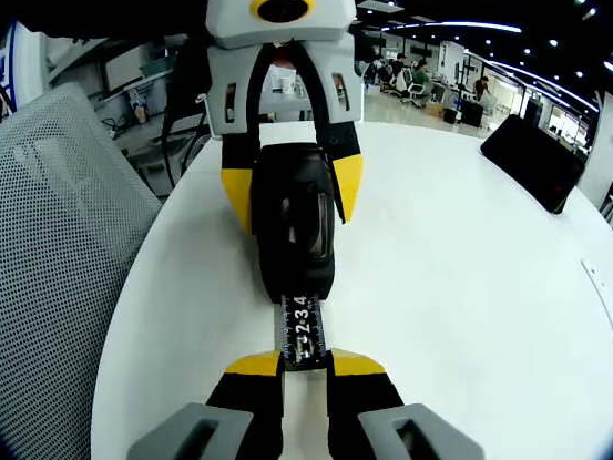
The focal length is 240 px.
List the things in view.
Tape measure, grippers, white table, chairs, dark flat object, people, ceiling lights.
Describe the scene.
A close-up view shows robotic grippers with yellow-tipped fingers working over a white table in an open office. A mesh chair back is at the left, and a dark flat object lies on the table at the right. People and office furniture can be seen in the background under a dark ceiling with strip lights.
depth of the surface at (355, 134)
Report lengths in mm. No need to be exact.
143
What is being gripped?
A black tape measure is held by one gripper while the near gripper's fingers pinch the end of its blade.
Which is the closer of the two, the black tape measure at pixel (292, 217) or the surface at (225, 228)?
black tape measure at pixel (292, 217)
Would the surface at (409, 112) be more than 2000 millimeters from the camera in this shot?
Yes.
